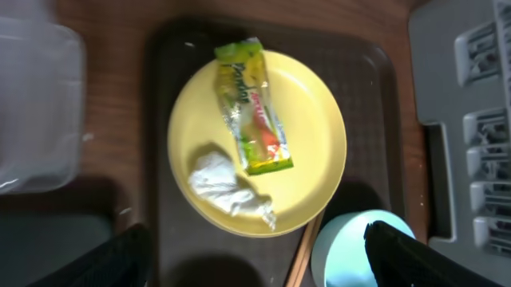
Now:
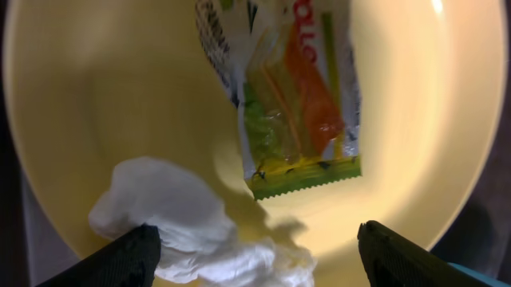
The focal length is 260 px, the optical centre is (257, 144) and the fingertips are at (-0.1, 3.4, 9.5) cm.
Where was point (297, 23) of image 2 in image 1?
[255, 109]
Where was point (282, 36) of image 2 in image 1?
[251, 114]
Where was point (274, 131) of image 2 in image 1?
[253, 148]
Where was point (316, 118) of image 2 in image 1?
[268, 143]
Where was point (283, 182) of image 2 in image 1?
[259, 170]
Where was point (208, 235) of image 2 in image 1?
[230, 183]
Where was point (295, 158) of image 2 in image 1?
[263, 160]
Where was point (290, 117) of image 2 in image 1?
[258, 143]
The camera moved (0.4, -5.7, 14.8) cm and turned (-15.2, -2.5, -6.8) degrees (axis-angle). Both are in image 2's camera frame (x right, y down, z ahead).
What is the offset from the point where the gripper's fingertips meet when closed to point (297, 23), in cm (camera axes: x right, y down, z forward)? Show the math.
Match in image 1: (255, 109)
Lens distortion: small, but the shift is too small to rely on once the turn is undone
Estimated depth ≈ 8.6 cm
Right of the camera = (x - centre x) * depth / focal length = (297 - 257) * 8.6 / 260 = 1.3 cm
Down from the camera = (y - centre y) * depth / focal length = (23 - 144) * 8.6 / 260 = -4.0 cm
From the fingertips = (right, down, depth) - fingertips = (1.3, -4.0, 8.6) - (-0.1, 3.4, 9.5) = (1.4, -7.4, -0.9) cm
Between the fingers? no
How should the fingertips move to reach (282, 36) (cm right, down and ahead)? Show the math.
Match in image 1: (251, 114)
Lens distortion: small, but the shift is too small to rely on once the turn is undone
Estimated depth ≈ 8.5 cm
Right of the camera = (x - centre x) * depth / focal length = (282 - 257) * 8.5 / 260 = 0.8 cm
Down from the camera = (y - centre y) * depth / focal length = (36 - 144) * 8.5 / 260 = -3.5 cm
From the fingertips = (right, down, depth) - fingertips = (0.8, -3.5, 8.5) - (-0.1, 3.4, 9.5) = (0.9, -6.9, -1.0) cm
Between the fingers? no
